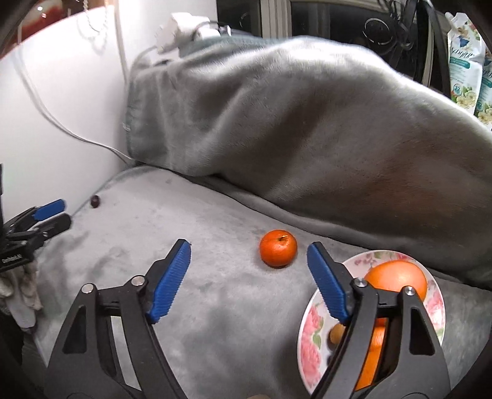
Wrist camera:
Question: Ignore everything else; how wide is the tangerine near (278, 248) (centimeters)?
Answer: 4.1

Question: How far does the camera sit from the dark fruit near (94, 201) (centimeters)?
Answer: 27.4

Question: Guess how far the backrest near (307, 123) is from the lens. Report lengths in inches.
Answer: 6.5

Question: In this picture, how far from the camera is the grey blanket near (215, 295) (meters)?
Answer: 0.176

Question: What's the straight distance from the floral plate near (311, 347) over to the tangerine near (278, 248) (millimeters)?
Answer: 104

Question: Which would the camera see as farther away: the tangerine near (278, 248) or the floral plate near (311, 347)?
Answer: tangerine

